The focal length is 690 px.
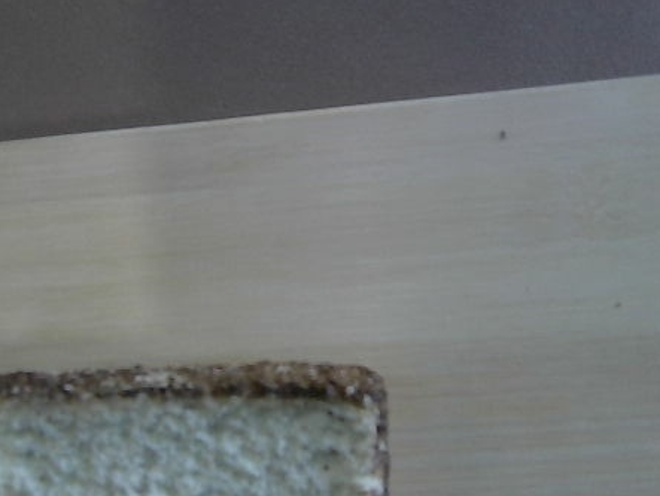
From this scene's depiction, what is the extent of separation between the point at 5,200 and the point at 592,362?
0.456 feet

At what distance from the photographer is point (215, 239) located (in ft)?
0.516

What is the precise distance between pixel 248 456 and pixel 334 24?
0.103 m

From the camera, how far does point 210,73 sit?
6.68 inches

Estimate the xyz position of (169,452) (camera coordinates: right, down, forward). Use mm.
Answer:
(-34, 43, 144)

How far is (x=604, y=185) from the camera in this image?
0.507ft

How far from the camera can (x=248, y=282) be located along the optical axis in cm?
15.6

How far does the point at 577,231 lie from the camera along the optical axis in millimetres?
154

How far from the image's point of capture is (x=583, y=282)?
0.505ft

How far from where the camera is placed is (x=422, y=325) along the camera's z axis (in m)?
0.155

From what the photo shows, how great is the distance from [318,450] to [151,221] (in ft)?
0.209

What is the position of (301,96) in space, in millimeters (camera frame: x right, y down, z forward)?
(-7, -37, 169)

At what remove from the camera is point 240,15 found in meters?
0.170

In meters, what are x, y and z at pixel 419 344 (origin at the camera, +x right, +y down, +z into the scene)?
(0.020, 0.021, 0.155)

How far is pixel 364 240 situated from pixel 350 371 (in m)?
0.029

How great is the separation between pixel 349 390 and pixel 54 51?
113mm

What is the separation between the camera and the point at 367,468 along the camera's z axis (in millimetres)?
141

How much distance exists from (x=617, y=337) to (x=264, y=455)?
0.262 feet

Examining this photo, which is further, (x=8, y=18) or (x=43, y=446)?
(x=8, y=18)
